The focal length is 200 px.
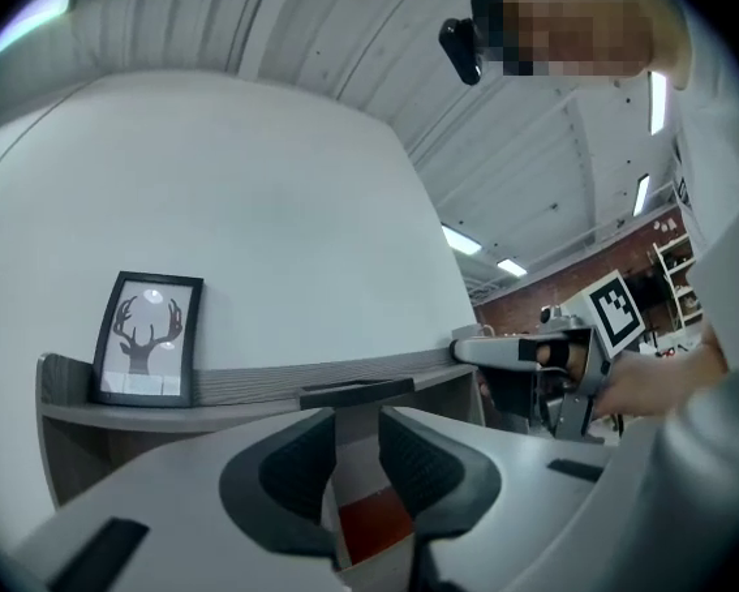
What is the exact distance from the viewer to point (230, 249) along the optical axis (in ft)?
1.081

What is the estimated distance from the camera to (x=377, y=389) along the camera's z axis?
186 mm

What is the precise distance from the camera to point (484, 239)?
9.331 feet

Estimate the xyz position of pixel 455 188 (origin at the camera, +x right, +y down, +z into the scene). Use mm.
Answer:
(936, -1177, 1923)

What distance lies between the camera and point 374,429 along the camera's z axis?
13.14 inches

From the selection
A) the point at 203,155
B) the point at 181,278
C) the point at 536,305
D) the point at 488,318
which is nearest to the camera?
the point at 181,278

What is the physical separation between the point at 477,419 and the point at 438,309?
330 millimetres

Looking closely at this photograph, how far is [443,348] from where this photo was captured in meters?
0.509

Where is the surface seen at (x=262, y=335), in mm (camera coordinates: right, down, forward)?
(-180, 66, 302)

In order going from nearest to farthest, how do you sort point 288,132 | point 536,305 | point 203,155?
point 203,155
point 288,132
point 536,305

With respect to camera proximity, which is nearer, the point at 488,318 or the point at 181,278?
the point at 181,278

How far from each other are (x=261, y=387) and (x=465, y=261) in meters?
3.659

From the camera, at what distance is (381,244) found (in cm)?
56.8

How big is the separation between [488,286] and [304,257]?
16.008 feet

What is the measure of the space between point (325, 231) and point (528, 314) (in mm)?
5327

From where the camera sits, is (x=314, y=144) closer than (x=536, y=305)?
Yes

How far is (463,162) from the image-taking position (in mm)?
1621

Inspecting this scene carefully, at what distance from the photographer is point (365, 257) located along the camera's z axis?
1.671 feet

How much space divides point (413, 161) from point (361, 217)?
1482mm

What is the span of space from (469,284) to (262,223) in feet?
14.773

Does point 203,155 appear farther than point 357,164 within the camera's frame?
No

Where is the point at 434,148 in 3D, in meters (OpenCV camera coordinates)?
(0.578, -1.309, 1.481)

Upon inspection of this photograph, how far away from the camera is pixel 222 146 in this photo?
41.4cm
